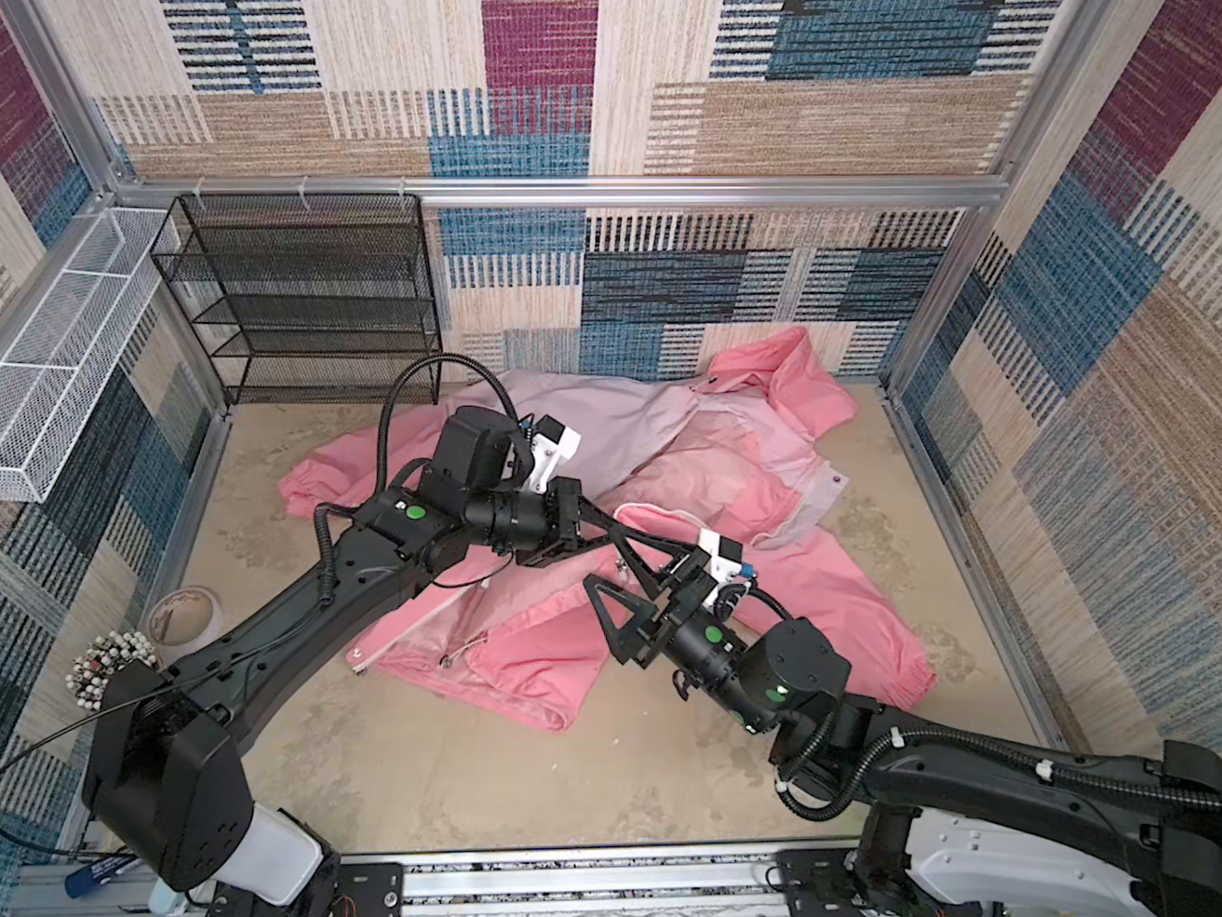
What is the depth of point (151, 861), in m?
0.43
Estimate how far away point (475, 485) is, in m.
0.62
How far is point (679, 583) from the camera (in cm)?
59.5
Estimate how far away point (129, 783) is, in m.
0.45
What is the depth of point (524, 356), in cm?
121.8
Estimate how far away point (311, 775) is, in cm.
83.5
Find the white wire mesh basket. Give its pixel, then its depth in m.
(12, 439), 0.714 m
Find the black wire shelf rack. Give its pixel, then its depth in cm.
(293, 295), 111.9 cm
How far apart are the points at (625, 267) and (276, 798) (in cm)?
86.2
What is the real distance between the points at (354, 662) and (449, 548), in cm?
38.0
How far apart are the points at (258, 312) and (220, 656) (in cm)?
80.4
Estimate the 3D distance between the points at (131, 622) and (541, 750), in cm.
60.7
